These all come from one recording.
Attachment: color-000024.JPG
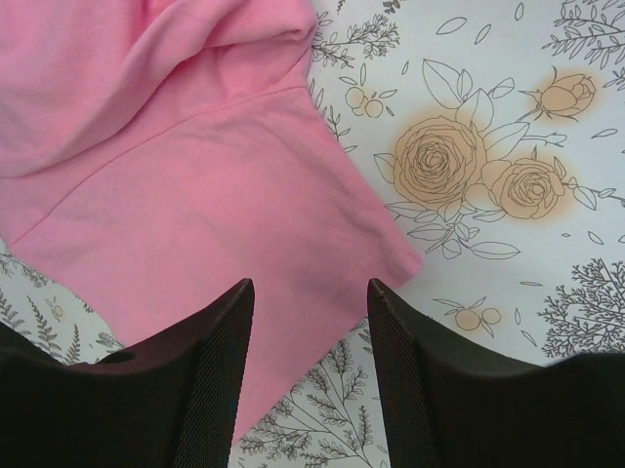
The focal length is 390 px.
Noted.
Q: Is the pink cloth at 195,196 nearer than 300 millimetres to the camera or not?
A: Yep
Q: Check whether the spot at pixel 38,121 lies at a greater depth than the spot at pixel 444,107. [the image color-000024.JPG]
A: Yep
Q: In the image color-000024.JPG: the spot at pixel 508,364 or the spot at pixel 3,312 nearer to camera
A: The spot at pixel 508,364
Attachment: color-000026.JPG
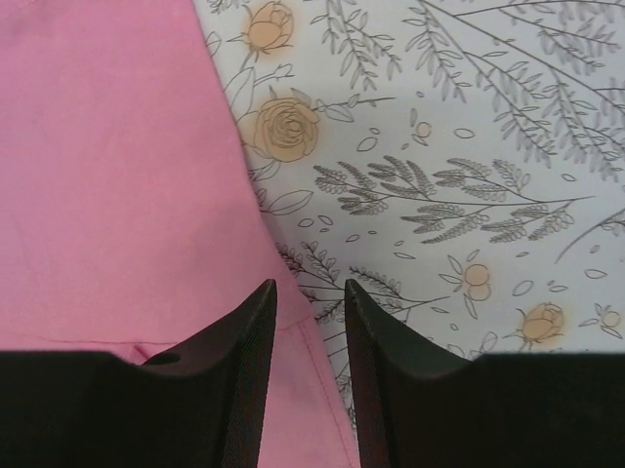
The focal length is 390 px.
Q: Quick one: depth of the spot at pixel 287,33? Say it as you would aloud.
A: One hundred fifty-one millimetres
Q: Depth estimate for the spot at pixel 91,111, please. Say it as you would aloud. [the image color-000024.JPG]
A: One hundred eighty-one millimetres
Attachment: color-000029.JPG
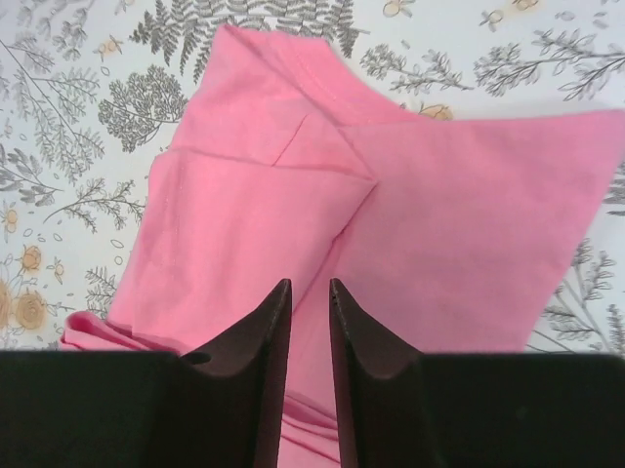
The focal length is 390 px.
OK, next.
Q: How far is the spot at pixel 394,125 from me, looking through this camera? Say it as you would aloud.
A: Two hundred millimetres
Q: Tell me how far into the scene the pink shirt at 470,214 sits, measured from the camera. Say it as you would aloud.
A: One hundred eighty-eight millimetres
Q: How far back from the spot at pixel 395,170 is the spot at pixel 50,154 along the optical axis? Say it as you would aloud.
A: Eighty millimetres
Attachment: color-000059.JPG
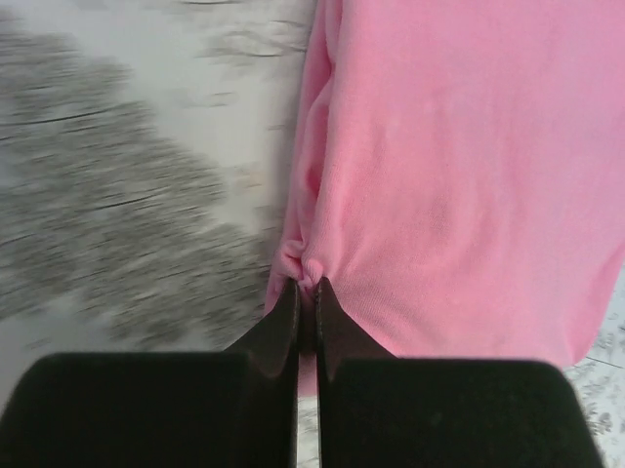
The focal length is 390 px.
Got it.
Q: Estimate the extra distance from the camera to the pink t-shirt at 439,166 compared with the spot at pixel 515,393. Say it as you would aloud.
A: One hundred forty millimetres
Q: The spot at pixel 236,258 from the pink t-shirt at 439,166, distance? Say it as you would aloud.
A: Ninety-eight millimetres
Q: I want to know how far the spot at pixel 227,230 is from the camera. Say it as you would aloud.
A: One hundred forty-one millimetres
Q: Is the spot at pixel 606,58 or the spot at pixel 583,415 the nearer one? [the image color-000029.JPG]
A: The spot at pixel 583,415
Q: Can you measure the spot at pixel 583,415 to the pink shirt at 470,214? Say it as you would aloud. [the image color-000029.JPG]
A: One hundred sixty-nine millimetres
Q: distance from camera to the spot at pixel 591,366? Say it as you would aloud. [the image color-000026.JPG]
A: Thirty-three millimetres
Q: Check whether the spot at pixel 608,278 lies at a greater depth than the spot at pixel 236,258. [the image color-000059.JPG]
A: Yep
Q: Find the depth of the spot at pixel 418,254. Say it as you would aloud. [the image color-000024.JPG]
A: One hundred eighty-five millimetres
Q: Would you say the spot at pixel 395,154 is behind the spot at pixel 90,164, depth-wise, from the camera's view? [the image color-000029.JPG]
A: Nope
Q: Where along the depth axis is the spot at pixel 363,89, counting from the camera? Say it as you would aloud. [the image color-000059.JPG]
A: One hundred forty-four millimetres
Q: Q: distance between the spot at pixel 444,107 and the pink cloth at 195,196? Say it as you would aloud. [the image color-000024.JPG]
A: One hundred thirty-six millimetres
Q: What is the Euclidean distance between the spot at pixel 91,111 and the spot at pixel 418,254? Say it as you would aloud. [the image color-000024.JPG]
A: One hundred seventy-one millimetres
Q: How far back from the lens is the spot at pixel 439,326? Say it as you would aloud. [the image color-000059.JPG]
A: One hundred ninety-three millimetres
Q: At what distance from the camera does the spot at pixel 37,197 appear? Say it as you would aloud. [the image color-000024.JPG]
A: Two hundred thirty-five millimetres
